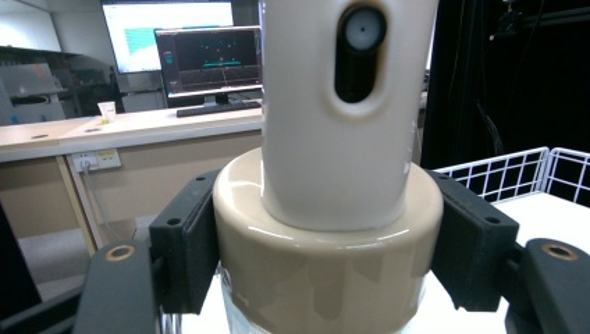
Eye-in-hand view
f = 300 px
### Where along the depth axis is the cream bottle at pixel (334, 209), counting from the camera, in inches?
The depth is 2.5 in.

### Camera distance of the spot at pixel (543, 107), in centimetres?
106.7 cm.

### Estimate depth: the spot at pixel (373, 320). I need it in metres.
It's about 0.068 m away.

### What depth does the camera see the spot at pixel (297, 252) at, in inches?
Estimated at 2.4 in.

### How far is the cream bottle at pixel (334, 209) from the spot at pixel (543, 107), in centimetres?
Estimated: 135.7 cm.

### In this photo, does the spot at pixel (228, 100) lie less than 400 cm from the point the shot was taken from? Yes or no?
yes

